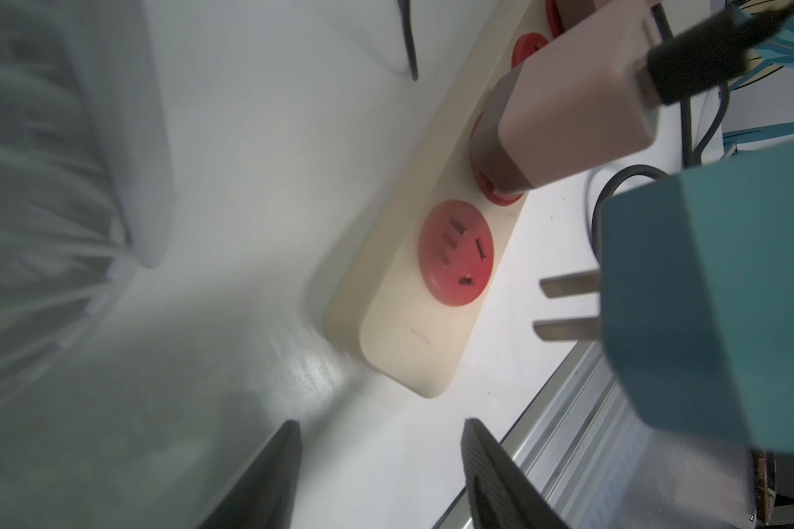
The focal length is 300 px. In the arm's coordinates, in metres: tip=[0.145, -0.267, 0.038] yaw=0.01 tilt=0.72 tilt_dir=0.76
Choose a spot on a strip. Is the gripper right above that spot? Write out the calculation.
Strip: pixel (406, 339)
Spot straight below the gripper: (343, 397)
Gap right in the image ≈ 0.010 m
Gap up in the image ≈ 0.026 m
Image right, in the arm's axes = (cos(yaw), sin(yaw)) = (cos(0.01), sin(0.01)) = (1.000, 0.010)
Image up, in the arm's axes = (-sin(yaw), cos(yaw)) = (-0.010, 1.000)
Move = gap right × image right + gap up × image up = 0.010 × (1.000, 0.010) + 0.026 × (-0.010, 1.000) = (0.010, 0.026) m
Goal = tip + move = (0.145, -0.267) + (0.010, 0.026) = (0.155, -0.241) m
Length of the move = √(0.010² + 0.026²) = 0.028 m
Lined up (within 0.02 m)? 0.028 ≥ 0.02, so no
